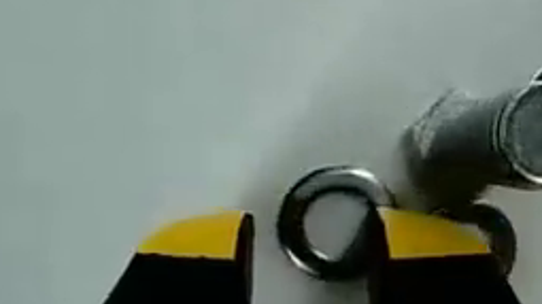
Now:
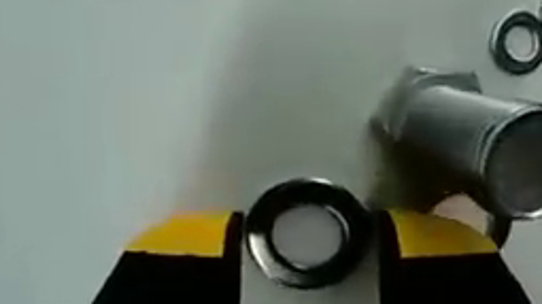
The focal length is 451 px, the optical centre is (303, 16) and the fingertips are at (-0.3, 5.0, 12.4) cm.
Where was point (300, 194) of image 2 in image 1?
[335, 184]
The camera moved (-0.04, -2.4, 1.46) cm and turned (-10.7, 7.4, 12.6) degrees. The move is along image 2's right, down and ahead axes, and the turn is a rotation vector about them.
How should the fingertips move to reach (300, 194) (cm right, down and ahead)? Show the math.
Match in image 1: (335, 184)
Lens distortion: small
Corrected for the turn = (335, 184) rotated by (10.7, -7.4, -12.6) degrees = (302, 89)
Parallax in y = 89 - 194 = -105 px
Pixels from centre = 89 - 16 = 73 px
Depth = (focal length * move down - pixels from centre * move ahead) / parallax = (451 * (-2.4) - 73 * 1.46) / (-105) = (-1082.4 - 106.58) / (-105) = -1188.98 / (-105) = 11.3 cm
Right of the camera: about -0.1 cm
Down from the camera: about 4.7 cm
Offset = (right, down, depth) - fingertips = (-0.1, 4.7, 11.3) - (-0.3, 5.0, 12.4) = (0.2, -0.3, -1.1) cm
Would closing now pinch that exact spot? yes
